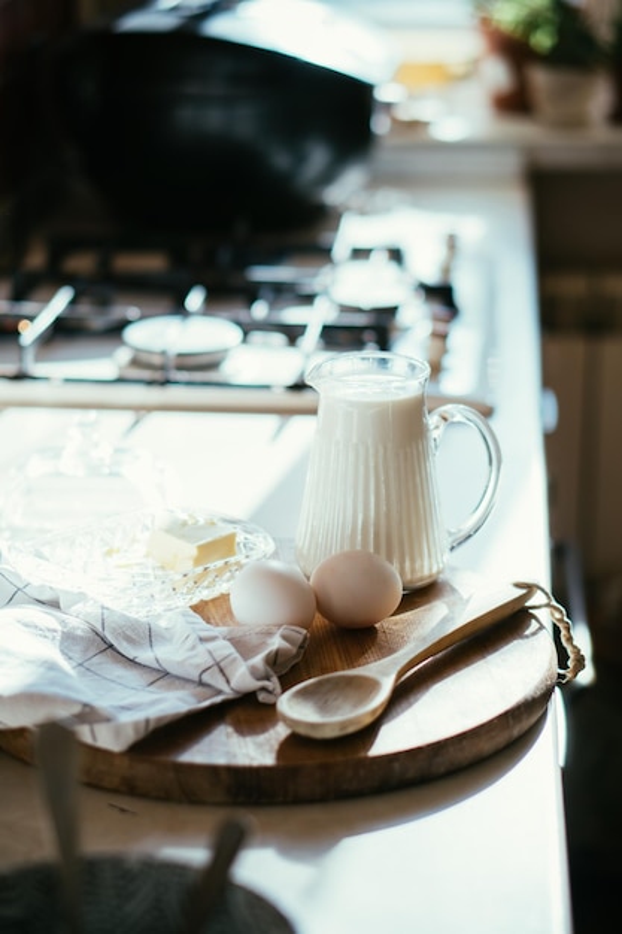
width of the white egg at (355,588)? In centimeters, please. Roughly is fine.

5 cm

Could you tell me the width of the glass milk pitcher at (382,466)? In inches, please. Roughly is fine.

5 in

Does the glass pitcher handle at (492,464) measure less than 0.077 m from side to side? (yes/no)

yes

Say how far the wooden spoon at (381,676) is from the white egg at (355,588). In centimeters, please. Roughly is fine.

8 cm

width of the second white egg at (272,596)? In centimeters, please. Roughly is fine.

4 cm

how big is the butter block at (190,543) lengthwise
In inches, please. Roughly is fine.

2 in

